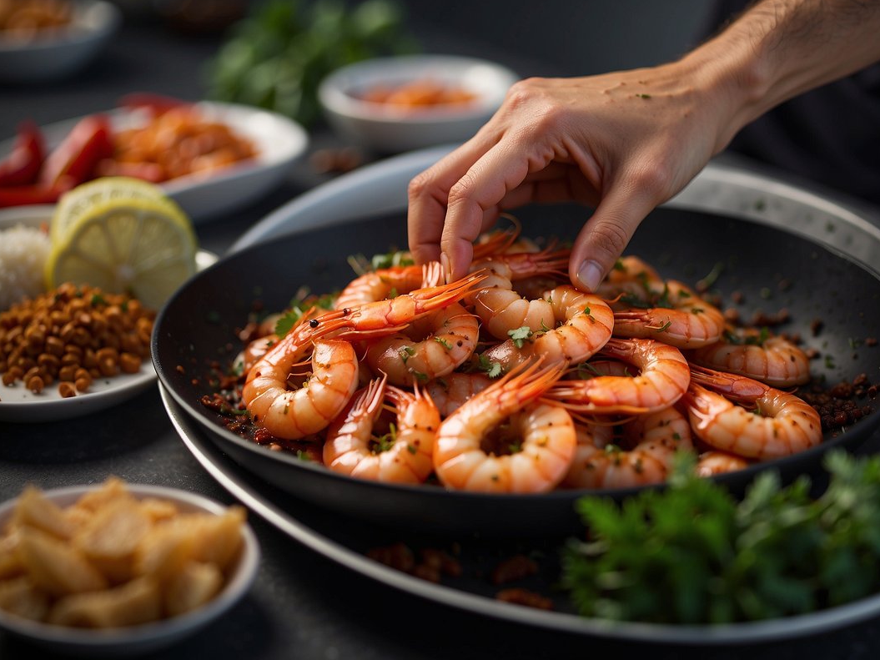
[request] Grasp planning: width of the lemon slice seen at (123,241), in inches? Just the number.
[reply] 2.9
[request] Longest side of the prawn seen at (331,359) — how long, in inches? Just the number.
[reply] 4.4
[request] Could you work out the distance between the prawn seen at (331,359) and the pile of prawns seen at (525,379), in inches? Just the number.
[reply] 3.2
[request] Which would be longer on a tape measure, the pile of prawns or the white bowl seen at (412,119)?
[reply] pile of prawns
